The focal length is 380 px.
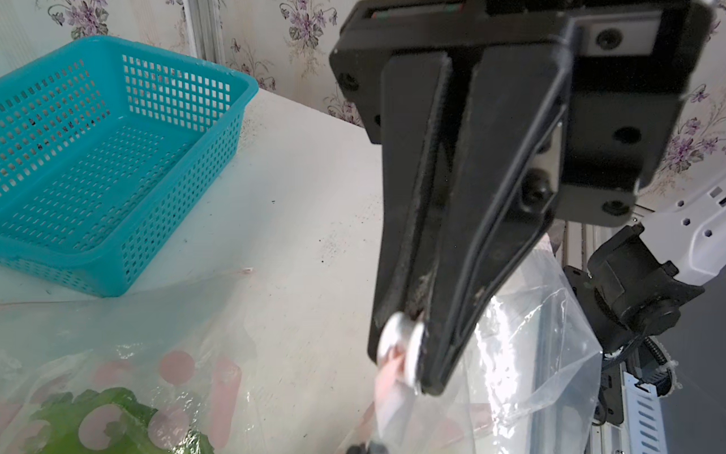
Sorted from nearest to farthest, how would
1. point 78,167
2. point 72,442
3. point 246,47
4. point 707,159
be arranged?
point 72,442 → point 78,167 → point 707,159 → point 246,47

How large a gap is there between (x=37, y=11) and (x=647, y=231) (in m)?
0.781

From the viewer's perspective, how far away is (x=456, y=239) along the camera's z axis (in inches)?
3.70

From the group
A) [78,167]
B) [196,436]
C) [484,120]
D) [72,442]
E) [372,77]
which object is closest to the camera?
[484,120]

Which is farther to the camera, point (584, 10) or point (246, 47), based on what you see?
point (246, 47)

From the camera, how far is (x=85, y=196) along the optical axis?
50.3 centimetres

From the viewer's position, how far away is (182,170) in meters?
0.409

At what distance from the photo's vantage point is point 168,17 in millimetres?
726

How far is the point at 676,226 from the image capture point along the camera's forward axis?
1.134ft

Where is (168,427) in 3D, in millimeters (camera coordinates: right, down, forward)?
(-135, 132, 261)

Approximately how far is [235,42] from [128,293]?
0.567 meters

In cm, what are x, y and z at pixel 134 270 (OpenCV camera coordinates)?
(-24.8, 4.6, 41.5)

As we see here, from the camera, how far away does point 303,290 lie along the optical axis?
1.496ft

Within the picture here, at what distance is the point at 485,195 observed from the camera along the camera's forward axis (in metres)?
0.093

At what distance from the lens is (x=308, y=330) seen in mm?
420

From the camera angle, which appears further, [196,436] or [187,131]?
[187,131]

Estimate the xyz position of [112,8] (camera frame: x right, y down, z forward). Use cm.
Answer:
(-39.5, -32.0, 62.5)

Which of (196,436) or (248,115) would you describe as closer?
(196,436)

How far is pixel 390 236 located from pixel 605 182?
0.075 meters

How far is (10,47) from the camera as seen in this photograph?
0.516 meters

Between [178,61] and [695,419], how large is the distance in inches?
30.81

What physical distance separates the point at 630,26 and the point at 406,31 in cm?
5.8

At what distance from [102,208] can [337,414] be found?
0.385 metres
